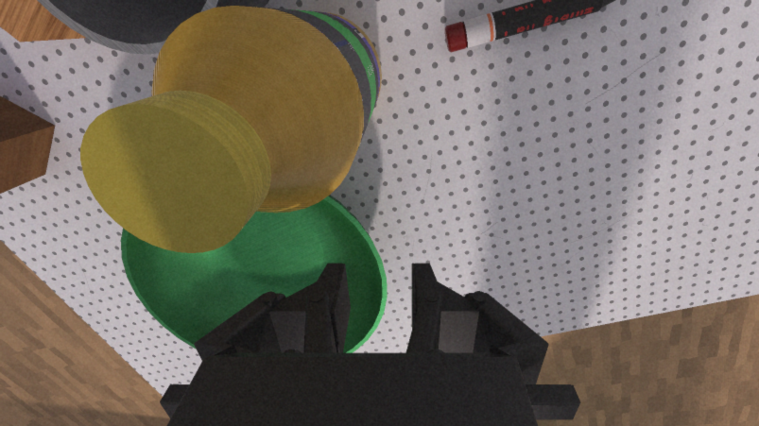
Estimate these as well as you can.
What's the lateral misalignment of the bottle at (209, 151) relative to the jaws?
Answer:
2.5 centimetres left
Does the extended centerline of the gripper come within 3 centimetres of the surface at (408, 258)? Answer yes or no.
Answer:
no
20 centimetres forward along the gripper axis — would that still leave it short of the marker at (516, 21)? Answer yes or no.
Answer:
no
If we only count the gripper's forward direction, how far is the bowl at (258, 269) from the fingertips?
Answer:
9.9 centimetres
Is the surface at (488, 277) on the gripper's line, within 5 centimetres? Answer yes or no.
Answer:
no
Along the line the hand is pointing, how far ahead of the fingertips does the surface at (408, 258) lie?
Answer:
10.2 centimetres
